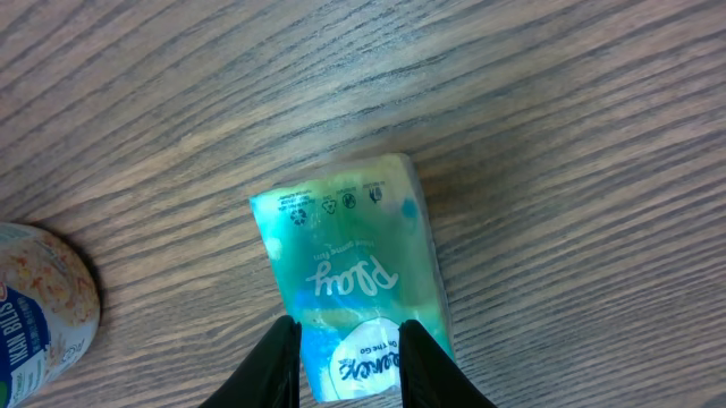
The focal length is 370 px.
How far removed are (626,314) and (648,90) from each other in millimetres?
79

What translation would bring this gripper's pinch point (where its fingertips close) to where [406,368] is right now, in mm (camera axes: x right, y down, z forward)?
(11, 3, -12)

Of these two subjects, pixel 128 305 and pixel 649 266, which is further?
pixel 128 305

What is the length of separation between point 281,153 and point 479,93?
0.072 metres

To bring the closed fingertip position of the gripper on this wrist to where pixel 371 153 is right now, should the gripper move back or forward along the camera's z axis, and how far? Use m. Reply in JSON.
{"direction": "forward", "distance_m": 0.036}

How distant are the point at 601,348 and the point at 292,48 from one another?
15.7 cm

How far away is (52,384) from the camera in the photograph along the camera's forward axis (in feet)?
0.536

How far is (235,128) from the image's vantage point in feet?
0.441

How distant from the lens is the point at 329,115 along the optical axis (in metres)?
0.130

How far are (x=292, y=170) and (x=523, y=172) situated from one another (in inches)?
3.23

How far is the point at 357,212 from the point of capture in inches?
3.72

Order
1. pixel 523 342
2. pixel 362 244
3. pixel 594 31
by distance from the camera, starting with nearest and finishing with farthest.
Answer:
pixel 362 244
pixel 594 31
pixel 523 342

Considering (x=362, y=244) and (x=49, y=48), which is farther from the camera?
(x=49, y=48)

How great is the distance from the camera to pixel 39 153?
0.144 metres

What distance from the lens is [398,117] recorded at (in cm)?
12.8

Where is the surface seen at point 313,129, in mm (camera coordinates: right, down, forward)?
(-16, -26, 132)

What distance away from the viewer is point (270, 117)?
13.2 centimetres

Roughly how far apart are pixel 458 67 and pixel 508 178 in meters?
0.042

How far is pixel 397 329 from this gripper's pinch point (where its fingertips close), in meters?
0.011

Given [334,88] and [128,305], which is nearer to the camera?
[334,88]

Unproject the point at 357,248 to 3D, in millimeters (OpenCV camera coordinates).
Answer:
(0, 12, 95)

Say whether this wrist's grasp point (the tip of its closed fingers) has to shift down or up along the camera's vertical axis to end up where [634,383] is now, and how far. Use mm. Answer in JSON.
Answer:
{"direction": "down", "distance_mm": 33}

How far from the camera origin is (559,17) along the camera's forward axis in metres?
0.117

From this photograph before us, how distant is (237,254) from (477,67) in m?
0.111

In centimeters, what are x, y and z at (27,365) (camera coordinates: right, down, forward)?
(-10.9, 5.3, 11.9)

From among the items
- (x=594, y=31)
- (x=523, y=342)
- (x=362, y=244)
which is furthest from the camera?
(x=523, y=342)

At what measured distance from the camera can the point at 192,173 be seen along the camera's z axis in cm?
13.9
